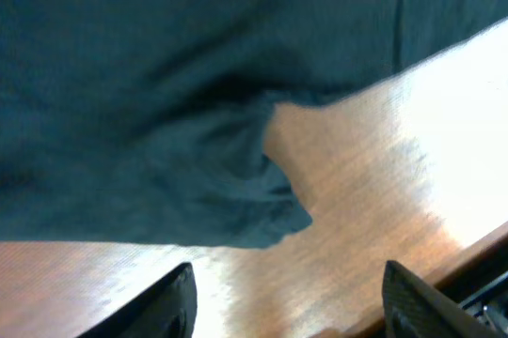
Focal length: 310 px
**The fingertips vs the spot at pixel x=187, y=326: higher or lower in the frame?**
higher

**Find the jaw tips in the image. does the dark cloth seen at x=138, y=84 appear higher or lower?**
higher

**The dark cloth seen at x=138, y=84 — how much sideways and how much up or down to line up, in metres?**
0.073m to the left, then 0.045m up

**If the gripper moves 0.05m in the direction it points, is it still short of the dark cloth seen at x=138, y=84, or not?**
yes

